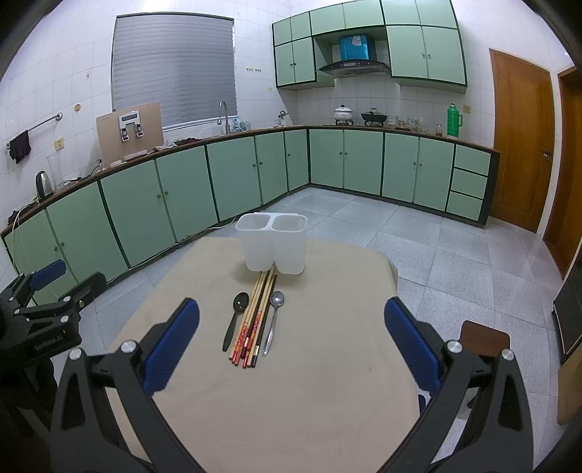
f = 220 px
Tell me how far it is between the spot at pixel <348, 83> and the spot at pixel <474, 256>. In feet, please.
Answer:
about 8.1 feet
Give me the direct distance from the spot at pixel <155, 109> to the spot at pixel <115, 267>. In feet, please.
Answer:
about 4.1 feet
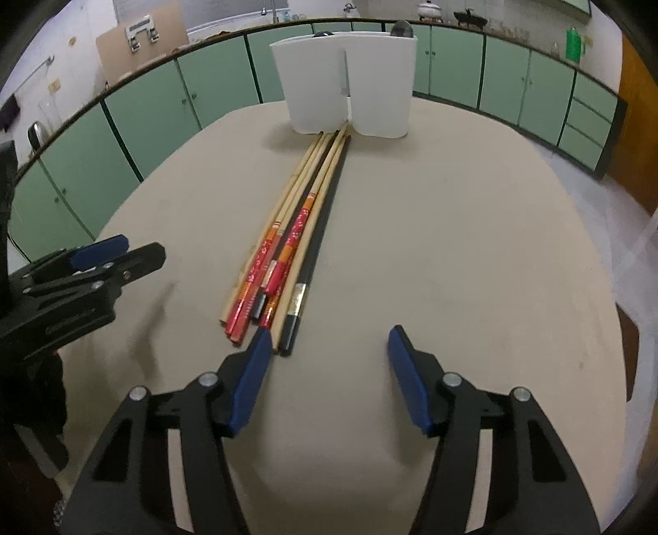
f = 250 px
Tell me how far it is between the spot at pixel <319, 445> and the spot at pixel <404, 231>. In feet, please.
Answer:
about 0.5 feet
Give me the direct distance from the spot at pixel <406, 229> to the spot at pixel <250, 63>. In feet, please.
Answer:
about 5.3 feet
